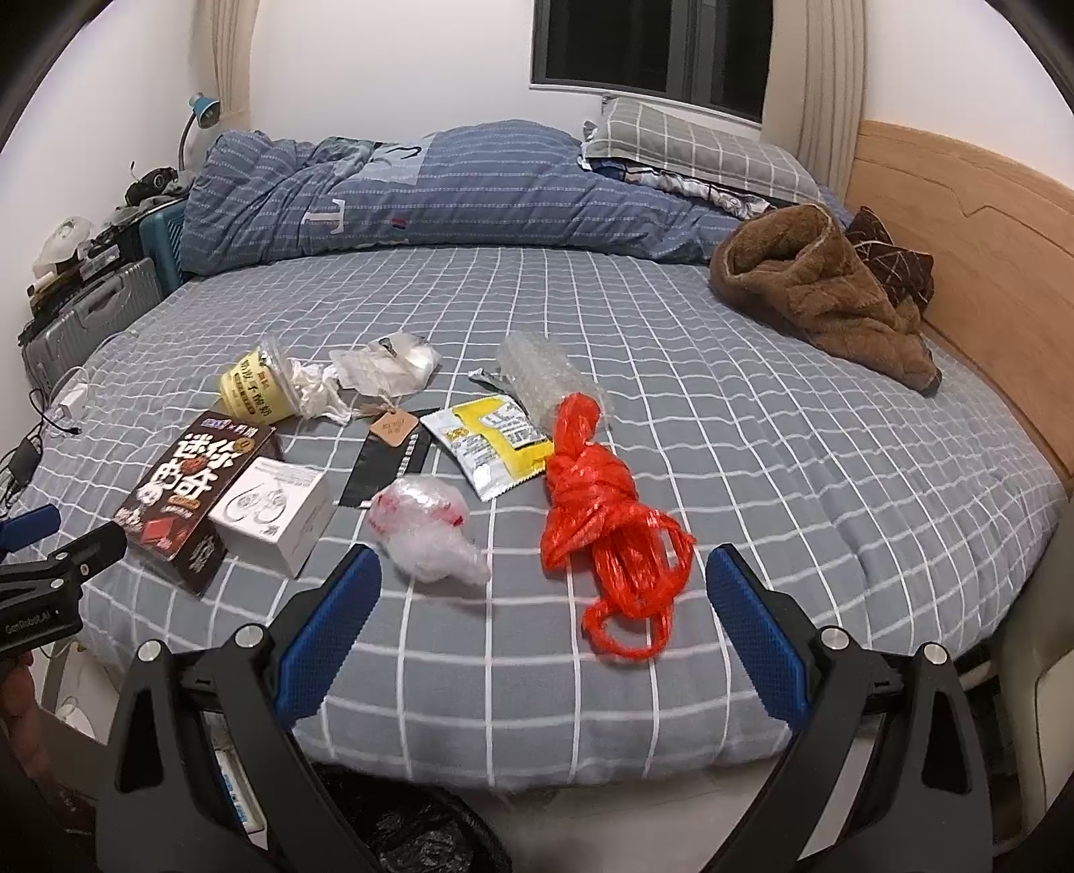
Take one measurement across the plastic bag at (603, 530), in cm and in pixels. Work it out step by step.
Physical size ≈ 7.4 cm
Edge pixels: (546, 572), (642, 503)
Apparent size = √((642 − 546)² + (572 − 503)²) = 118 px
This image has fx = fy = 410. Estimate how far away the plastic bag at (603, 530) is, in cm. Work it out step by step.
Distance from the camera = focal length × physical size ÷ apparent size = 410 × 7.4 ÷ 118 = 25.7 cm
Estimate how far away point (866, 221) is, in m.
0.746
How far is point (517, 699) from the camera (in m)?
0.195
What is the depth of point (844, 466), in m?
0.340
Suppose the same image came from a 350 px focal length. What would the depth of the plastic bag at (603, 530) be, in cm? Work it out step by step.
Distance from the camera = focal length × physical size ÷ apparent size = 350 × 7.4 ÷ 118 = 21.9 cm
